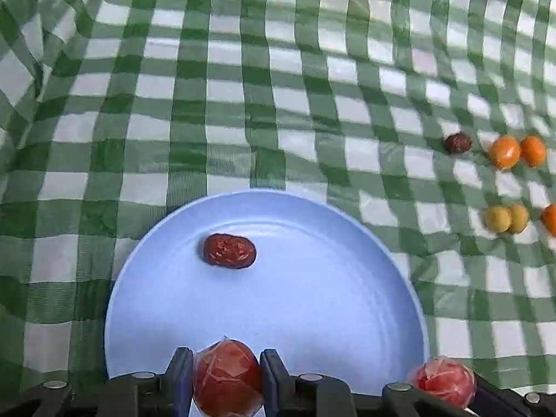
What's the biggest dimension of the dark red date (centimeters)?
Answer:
3.4
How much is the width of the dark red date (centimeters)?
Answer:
2.1
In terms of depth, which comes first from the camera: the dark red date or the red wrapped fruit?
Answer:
red wrapped fruit
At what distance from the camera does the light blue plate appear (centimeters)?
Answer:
26.2
